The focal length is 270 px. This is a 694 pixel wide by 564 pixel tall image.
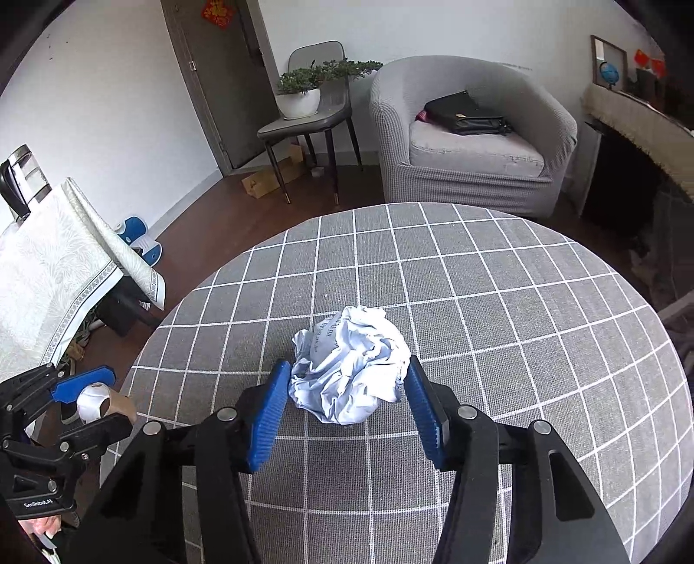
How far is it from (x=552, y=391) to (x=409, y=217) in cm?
18.4

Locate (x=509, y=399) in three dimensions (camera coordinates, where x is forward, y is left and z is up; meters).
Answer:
(0.117, -0.088, -0.058)

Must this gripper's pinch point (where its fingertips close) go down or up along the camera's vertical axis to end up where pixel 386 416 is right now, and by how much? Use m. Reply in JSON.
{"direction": "down", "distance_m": 0.028}

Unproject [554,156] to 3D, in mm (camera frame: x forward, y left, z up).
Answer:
(589, -686, 447)

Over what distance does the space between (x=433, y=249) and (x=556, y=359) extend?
123mm

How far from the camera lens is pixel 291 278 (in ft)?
0.678

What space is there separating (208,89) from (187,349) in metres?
2.388

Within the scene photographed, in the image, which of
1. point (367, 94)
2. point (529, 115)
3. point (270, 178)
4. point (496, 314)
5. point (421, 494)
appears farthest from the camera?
point (270, 178)

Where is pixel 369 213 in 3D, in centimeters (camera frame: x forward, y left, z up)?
(24.4, -2.2, 7.4)

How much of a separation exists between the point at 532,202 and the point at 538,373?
91.0cm

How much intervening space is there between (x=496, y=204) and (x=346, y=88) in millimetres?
929

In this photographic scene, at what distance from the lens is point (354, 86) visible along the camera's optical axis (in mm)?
1099

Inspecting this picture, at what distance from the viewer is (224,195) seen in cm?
169.9

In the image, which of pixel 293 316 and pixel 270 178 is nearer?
pixel 293 316

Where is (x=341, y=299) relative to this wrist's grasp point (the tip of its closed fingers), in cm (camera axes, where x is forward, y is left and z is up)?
(5.4, 0.5, 3.2)

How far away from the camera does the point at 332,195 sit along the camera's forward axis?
133.9 cm

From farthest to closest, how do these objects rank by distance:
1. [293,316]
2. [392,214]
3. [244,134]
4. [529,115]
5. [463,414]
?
[244,134]
[529,115]
[392,214]
[293,316]
[463,414]

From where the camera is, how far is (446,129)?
2.695ft

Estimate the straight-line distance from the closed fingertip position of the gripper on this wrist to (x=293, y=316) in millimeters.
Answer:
68

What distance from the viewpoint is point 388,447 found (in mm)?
116

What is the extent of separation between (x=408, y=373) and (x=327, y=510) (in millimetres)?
82

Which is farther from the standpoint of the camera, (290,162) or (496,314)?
(290,162)

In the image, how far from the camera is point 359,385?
0.103m

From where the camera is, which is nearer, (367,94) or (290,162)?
(367,94)

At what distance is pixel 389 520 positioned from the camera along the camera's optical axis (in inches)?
3.56

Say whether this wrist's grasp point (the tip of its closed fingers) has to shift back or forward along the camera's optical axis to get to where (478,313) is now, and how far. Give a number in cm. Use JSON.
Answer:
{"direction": "forward", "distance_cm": 2.6}

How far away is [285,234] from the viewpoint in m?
0.247
